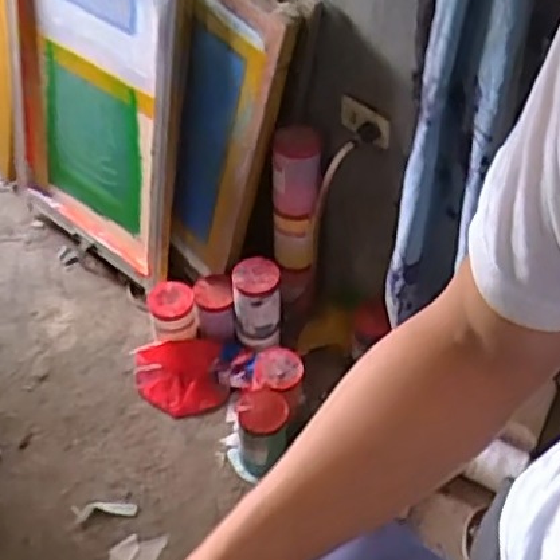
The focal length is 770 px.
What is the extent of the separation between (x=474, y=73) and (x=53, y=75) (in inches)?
41.12

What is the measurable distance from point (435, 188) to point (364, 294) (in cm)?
54.1

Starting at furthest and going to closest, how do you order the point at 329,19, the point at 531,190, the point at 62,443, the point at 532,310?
the point at 62,443, the point at 329,19, the point at 532,310, the point at 531,190

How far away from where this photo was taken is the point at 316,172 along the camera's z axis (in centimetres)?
159.5

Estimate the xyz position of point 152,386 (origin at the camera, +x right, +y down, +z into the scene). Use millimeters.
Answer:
(-277, 230, 1736)

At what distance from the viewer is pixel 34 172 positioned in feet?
6.847

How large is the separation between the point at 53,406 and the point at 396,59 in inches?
40.08

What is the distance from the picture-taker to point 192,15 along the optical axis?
58.55 inches

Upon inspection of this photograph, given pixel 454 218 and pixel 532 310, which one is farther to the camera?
pixel 454 218

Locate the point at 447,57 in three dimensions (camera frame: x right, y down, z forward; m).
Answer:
(0.249, -0.331, 1.111)

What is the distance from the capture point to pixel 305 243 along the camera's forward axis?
1689 millimetres

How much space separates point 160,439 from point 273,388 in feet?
0.940

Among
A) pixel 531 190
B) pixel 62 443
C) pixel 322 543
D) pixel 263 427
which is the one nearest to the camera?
pixel 531 190

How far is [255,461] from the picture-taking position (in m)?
1.576

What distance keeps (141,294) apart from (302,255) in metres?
0.434

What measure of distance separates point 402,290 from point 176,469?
0.596 m

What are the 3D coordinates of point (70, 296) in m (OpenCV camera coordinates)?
(-0.498, 0.036, 1.898)

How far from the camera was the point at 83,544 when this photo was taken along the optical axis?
4.993 ft

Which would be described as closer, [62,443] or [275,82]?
[275,82]

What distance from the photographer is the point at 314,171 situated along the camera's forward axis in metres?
1.592

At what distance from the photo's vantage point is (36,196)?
206.1cm

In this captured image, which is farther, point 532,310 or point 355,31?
point 355,31

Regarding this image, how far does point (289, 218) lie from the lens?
164.9cm
